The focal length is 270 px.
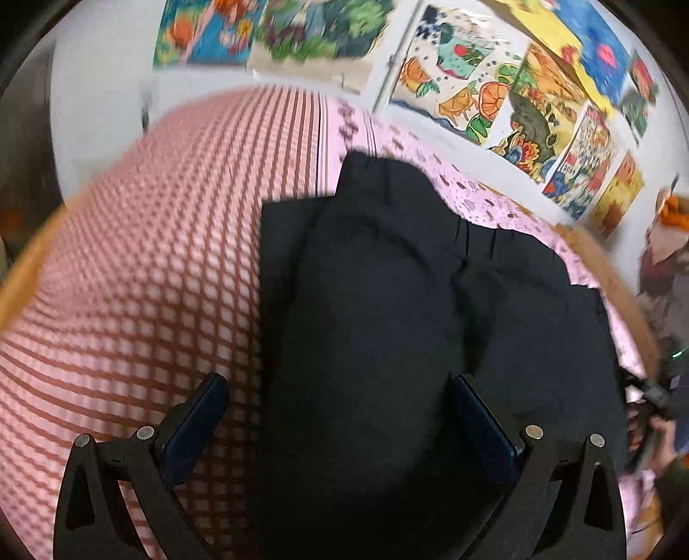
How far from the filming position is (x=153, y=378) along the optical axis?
8.6 cm

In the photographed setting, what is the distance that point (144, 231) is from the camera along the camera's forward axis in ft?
0.366

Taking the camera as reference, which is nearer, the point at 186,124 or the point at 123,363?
the point at 123,363

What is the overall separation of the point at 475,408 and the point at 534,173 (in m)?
0.780

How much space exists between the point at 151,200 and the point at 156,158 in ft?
0.186

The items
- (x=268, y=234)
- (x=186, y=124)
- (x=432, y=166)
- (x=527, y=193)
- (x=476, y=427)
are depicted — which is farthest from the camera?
(x=527, y=193)

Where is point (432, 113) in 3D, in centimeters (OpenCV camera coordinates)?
(20.2, -40.8, 45.8)

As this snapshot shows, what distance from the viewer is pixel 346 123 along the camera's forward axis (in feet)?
0.831

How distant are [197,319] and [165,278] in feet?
0.085

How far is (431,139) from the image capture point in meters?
0.509

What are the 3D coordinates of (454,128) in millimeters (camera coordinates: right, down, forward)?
(261, -392, 482)

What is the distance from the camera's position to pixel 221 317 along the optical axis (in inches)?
4.52

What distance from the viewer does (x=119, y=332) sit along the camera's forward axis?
85 millimetres

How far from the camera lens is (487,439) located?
71mm

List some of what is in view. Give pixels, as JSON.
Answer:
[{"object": "black garment", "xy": [388, 310]}]

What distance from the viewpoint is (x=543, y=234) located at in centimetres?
43.6

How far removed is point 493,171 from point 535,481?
72.7 cm

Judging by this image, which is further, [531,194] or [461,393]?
[531,194]
